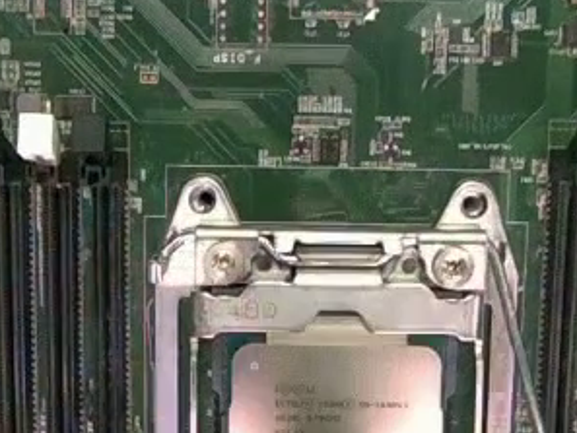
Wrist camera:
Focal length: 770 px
A string stretched from the thin socket lever located at (537, 426) to the spot at (232, 278) would measure 7.3 centimetres.
Straight-line distance, the spot at (389, 134) to the cpu located at (333, 414): 5.9 centimetres.
In camera coordinates, the cpu located at (333, 414) has a depth of 15.8 centimetres.
In the real scene, the open metal-framed socket located at (183, 399) and the spot at (508, 166) are separated by 8.5 centimetres, point to point.
The camera sees the thin socket lever located at (537, 426) at a depth of 16.4 centimetres.
The distance from the camera to the spot at (508, 166) is 16.2 centimetres.
